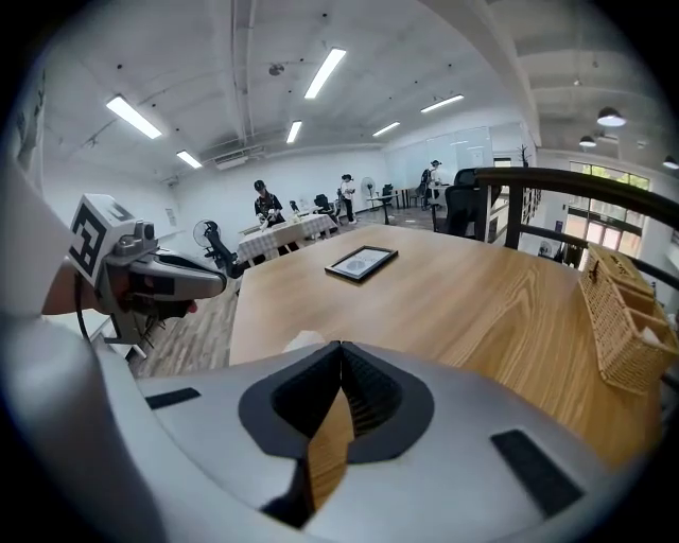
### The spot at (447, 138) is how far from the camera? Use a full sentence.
Looking through the camera, the spot at (447, 138) is about 3.8 metres away.

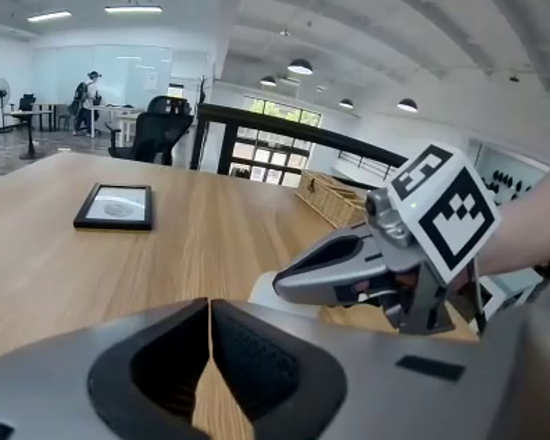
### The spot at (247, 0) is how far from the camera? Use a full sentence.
Looking through the camera, the spot at (247, 0) is about 3.3 metres away.

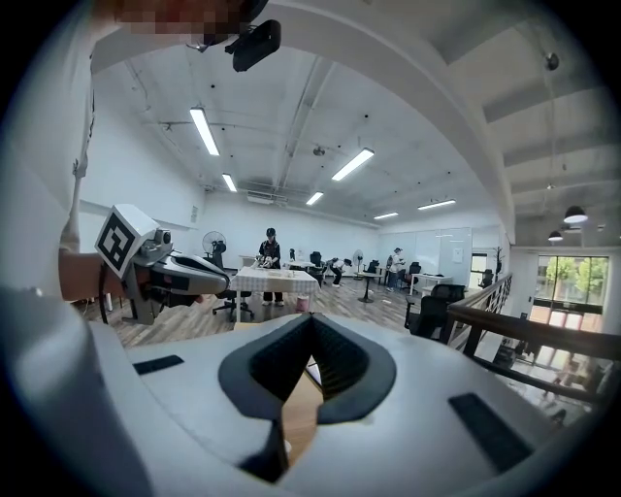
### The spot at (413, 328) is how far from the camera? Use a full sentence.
Looking through the camera, the spot at (413, 328) is about 1.4 metres away.

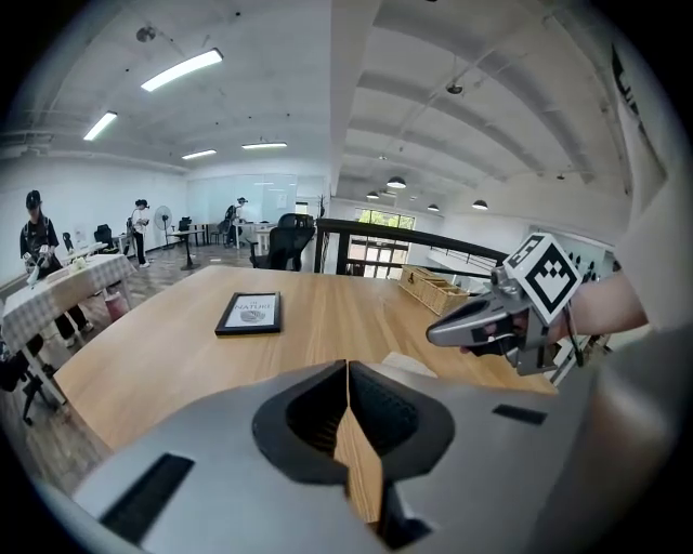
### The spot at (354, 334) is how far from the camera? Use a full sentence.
Looking through the camera, the spot at (354, 334) is about 0.4 metres away.

